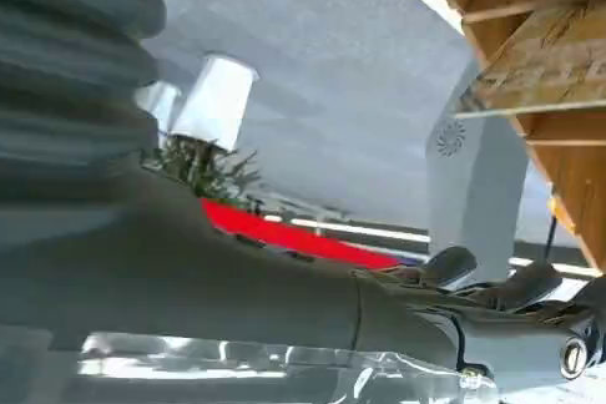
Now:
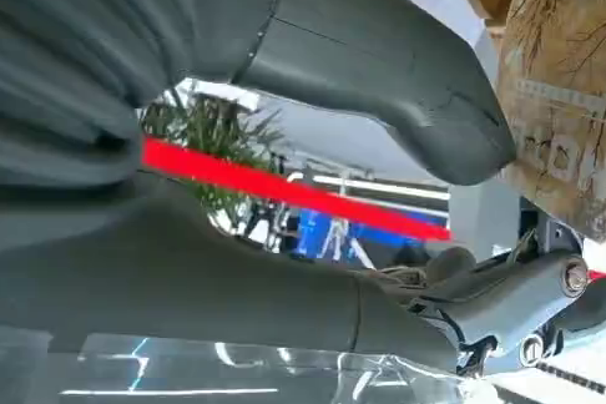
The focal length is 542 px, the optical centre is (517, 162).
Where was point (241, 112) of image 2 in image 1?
[217, 154]
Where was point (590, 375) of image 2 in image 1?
out of view
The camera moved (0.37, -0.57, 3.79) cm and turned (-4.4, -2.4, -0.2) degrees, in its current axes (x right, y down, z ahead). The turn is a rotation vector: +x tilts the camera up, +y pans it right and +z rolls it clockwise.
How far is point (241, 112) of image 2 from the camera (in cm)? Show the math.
In image 1: (217, 154)
Lens distortion: small
With the camera's turn undone = (217, 154) rotated by (4.4, 2.4, 0.2) degrees = (245, 112)
Disparity in x = 245 - 241 = 4 px, too small to triangulate
Depth by eye ≈ 262.2 cm
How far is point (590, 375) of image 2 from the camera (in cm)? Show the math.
In image 1: out of view, so can't triangulate
Depth by eye ≈ 519.8 cm
